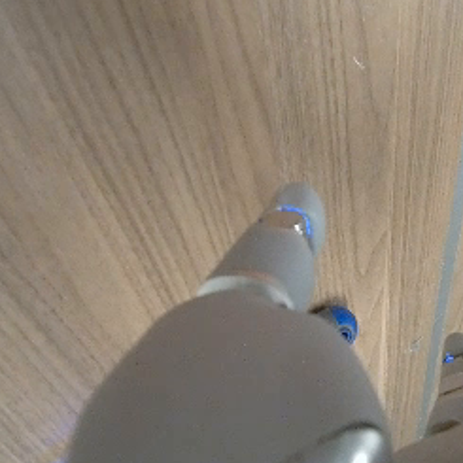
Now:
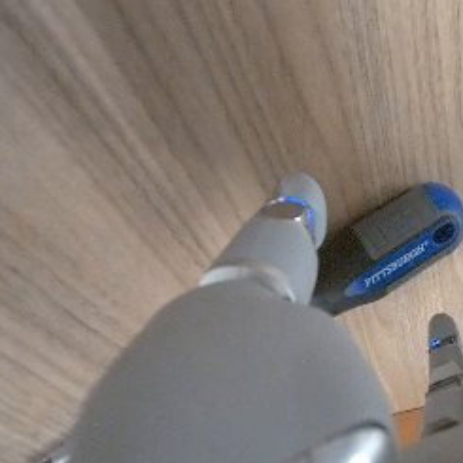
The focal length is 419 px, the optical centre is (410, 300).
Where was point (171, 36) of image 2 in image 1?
[204, 248]
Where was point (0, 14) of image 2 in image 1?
[133, 248]
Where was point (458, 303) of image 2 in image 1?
hidden
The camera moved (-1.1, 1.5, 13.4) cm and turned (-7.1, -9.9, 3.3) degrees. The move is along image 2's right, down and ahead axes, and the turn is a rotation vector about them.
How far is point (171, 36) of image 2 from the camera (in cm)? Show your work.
Match in image 1: (204, 248)
Lens distortion: small, but non-square pixels can throw off triangulation
Depth ~ 11.6 cm
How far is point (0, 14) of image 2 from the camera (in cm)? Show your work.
Match in image 1: (133, 248)
Lens distortion: small, but non-square pixels can throw off triangulation
Depth ~ 9.6 cm
